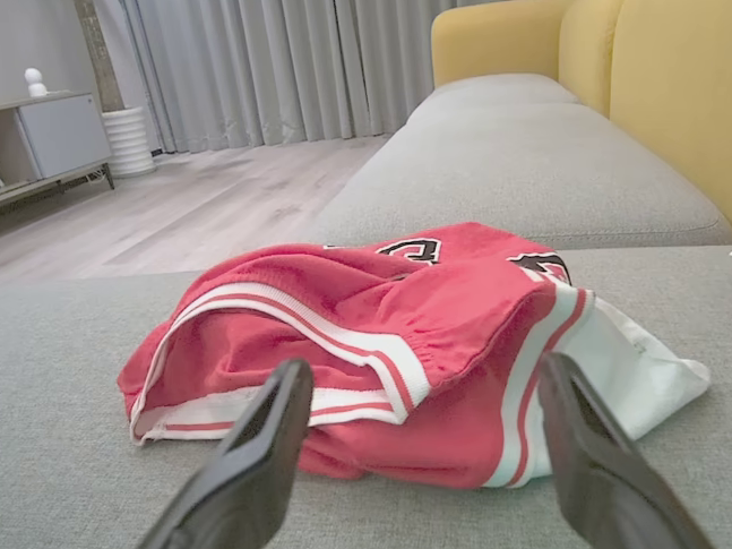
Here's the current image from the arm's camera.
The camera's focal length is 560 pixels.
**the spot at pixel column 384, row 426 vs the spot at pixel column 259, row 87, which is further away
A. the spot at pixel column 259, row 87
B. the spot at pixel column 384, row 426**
A. the spot at pixel column 259, row 87

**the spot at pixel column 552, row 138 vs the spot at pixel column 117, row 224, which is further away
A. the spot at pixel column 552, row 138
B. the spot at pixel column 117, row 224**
B. the spot at pixel column 117, row 224

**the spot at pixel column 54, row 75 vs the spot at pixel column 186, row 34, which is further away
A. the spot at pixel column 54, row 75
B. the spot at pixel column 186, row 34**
B. the spot at pixel column 186, row 34

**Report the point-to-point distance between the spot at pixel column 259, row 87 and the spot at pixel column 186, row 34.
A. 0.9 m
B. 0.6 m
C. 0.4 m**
B. 0.6 m

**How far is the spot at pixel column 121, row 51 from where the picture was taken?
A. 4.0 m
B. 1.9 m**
A. 4.0 m

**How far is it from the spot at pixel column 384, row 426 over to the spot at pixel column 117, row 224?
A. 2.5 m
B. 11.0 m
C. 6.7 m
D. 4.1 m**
A. 2.5 m

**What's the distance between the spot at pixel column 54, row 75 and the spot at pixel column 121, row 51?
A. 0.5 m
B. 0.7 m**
B. 0.7 m

